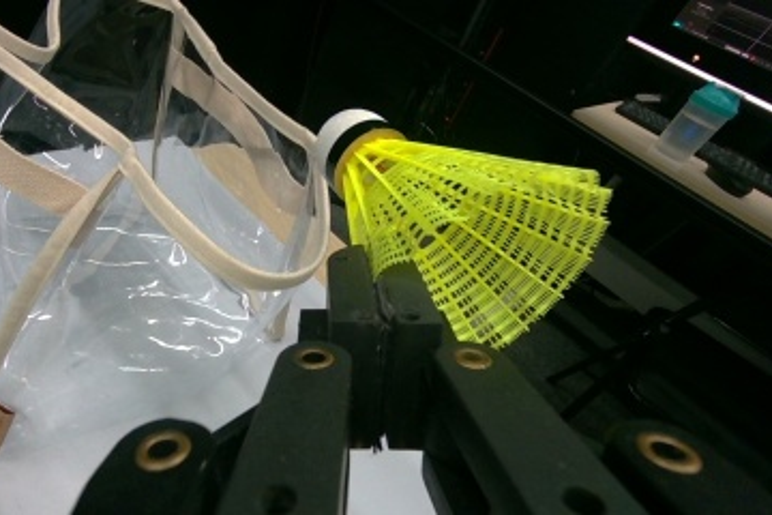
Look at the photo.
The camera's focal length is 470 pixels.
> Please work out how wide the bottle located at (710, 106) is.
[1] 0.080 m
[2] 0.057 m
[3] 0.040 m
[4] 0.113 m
[1] 0.080 m
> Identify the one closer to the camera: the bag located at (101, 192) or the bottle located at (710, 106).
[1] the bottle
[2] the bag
[2] the bag
